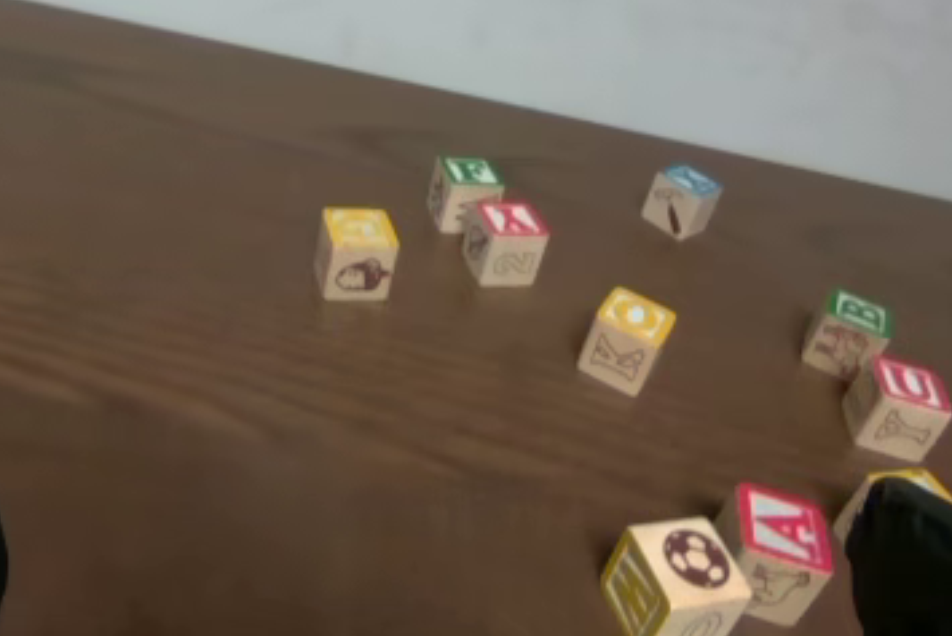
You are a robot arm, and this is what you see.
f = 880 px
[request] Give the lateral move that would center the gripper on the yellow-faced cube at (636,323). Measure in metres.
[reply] Right 0.092 m
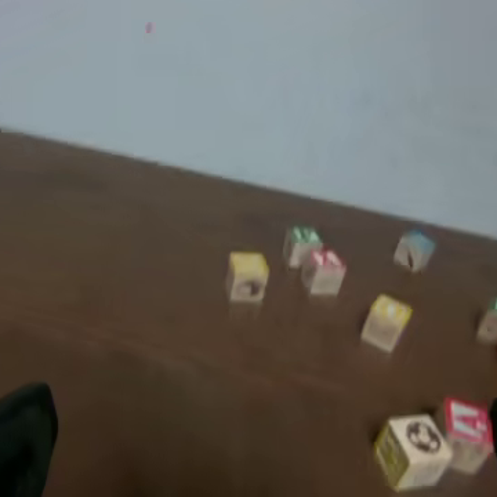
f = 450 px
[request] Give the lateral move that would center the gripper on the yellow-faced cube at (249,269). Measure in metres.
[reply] Left 0.018 m
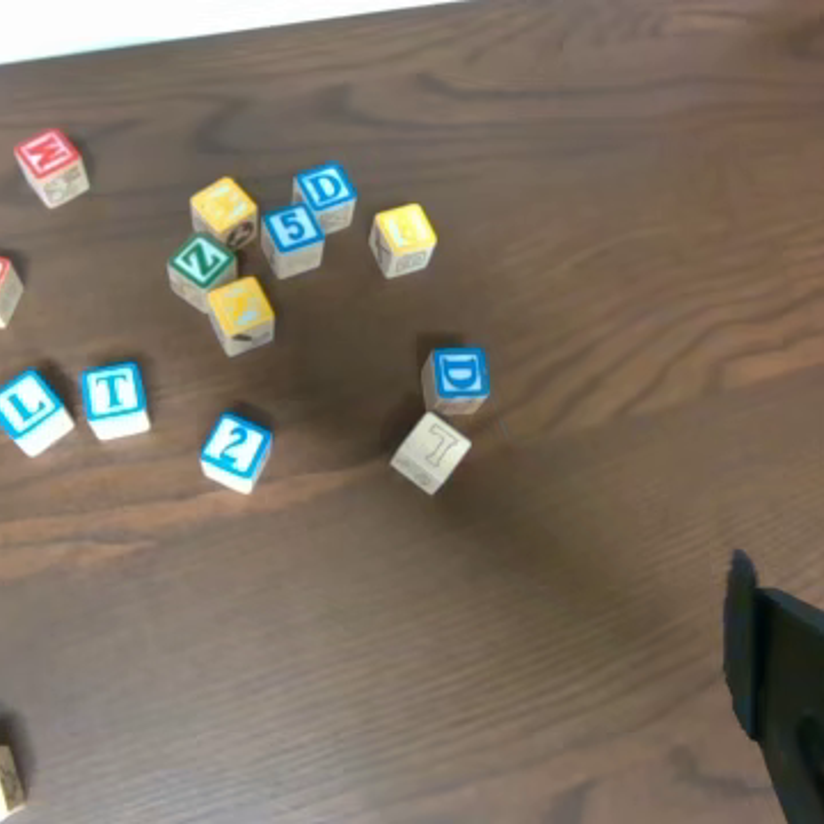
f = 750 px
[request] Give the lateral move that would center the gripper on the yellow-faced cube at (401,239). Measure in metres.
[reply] Right 0.037 m
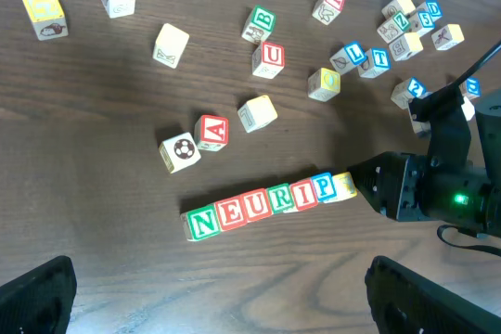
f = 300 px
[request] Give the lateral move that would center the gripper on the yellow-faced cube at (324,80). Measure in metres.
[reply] Right 0.135 m
